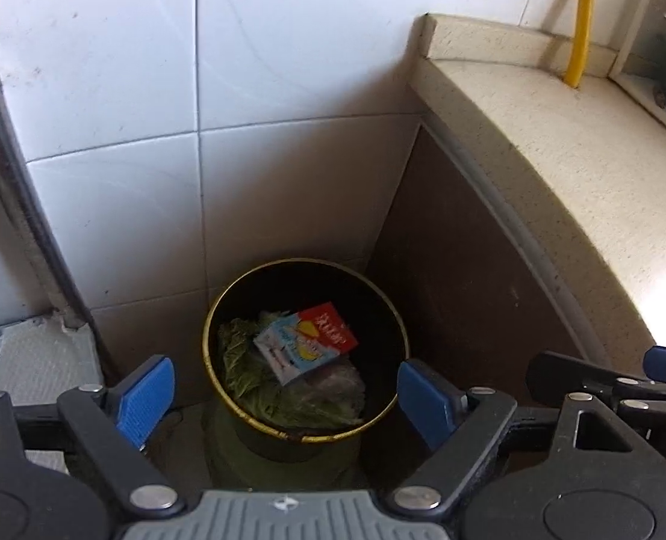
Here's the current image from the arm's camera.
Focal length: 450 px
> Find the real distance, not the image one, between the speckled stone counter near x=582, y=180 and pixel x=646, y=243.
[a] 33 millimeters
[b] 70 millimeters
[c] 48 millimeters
b
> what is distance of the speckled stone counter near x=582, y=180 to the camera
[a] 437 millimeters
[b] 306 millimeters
b
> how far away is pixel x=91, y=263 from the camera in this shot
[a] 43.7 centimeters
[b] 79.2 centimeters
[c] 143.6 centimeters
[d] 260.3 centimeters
a
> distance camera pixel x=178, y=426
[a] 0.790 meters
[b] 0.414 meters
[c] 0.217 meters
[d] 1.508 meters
a
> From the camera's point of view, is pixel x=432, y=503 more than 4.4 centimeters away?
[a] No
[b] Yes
b
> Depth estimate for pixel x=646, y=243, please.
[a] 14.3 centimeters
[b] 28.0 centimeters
b
